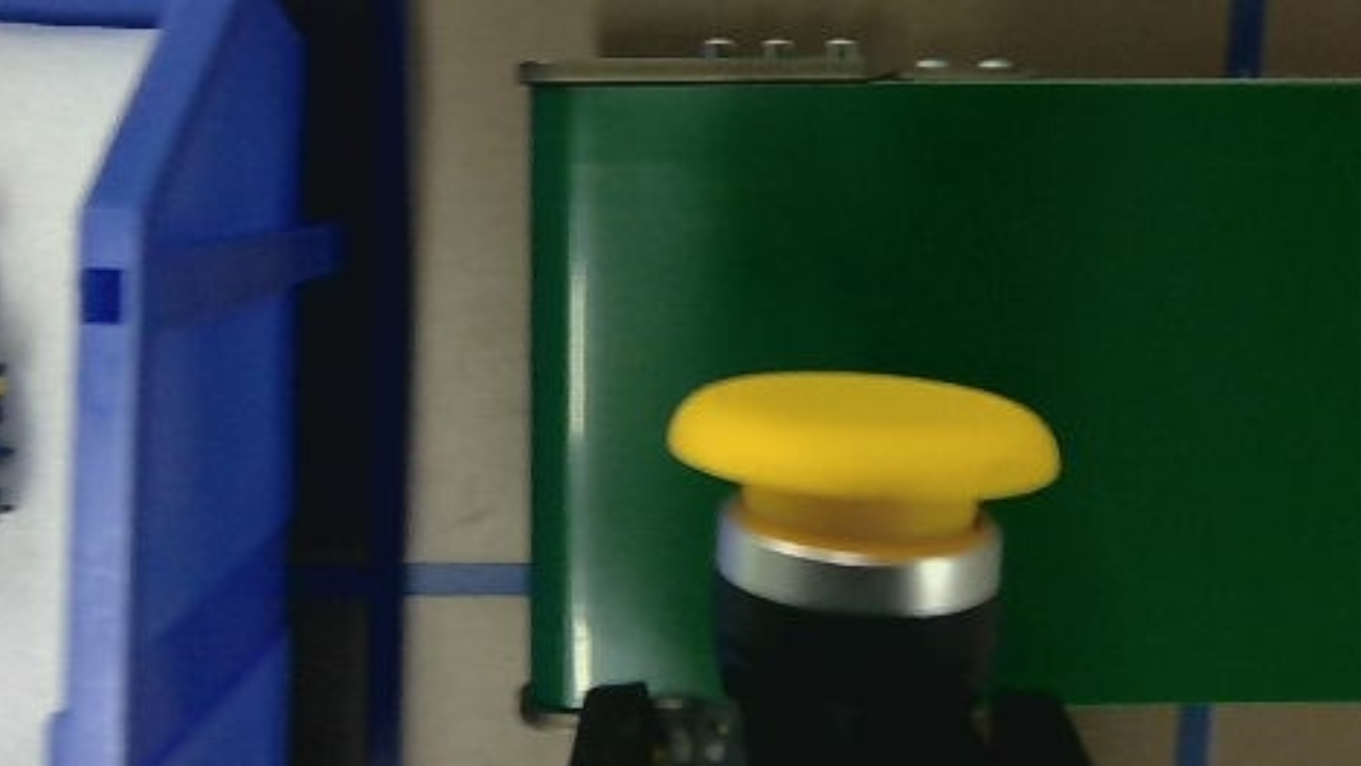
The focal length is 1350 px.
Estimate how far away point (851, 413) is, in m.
0.150
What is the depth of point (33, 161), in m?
0.348
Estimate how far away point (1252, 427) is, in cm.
31.9
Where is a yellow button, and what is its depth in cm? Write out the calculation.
Location: (854, 459)
Edges: (680, 459), (1057, 459)
Apparent size = 1057 − 680 = 377 px
True size ≈ 4.2 cm
Distance from the camera = focal length × true size / apparent size = 1350 × 4.2 / 377 = 15.0 cm
